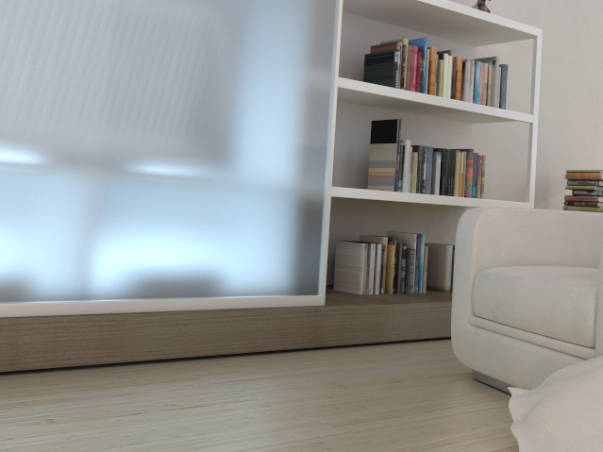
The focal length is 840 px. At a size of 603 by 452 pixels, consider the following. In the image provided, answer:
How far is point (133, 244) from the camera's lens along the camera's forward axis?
2732mm

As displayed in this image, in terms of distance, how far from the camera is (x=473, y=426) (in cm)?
216

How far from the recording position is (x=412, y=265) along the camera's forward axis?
389 centimetres

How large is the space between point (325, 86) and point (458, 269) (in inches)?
34.6

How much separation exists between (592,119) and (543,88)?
0.57 m

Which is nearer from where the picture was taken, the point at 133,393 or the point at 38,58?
the point at 133,393

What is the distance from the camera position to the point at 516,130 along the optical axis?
497 cm

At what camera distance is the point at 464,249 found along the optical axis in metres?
2.81

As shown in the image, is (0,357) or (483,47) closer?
(0,357)

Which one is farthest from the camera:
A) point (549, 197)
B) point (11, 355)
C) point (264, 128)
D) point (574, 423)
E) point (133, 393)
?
point (549, 197)

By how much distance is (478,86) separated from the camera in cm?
413

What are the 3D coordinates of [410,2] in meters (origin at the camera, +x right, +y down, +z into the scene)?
(0.50, -1.04, 3.81)

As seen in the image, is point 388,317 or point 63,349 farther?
point 388,317

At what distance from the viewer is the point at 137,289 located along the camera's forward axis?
2.75m

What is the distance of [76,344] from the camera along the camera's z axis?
2.61 meters

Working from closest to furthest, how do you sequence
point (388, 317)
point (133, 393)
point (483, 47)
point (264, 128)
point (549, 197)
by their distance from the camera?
point (133, 393)
point (264, 128)
point (388, 317)
point (483, 47)
point (549, 197)

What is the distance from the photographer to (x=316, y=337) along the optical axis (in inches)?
125

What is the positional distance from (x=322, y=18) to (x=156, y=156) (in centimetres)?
88

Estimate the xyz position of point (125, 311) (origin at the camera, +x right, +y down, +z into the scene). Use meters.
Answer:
(-0.56, 0.27, 2.73)

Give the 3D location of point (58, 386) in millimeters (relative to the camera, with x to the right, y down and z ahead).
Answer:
(-671, 441, 2384)

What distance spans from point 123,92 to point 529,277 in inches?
54.6

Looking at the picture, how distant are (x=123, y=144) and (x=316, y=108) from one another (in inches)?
31.7

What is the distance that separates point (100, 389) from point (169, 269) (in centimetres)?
55
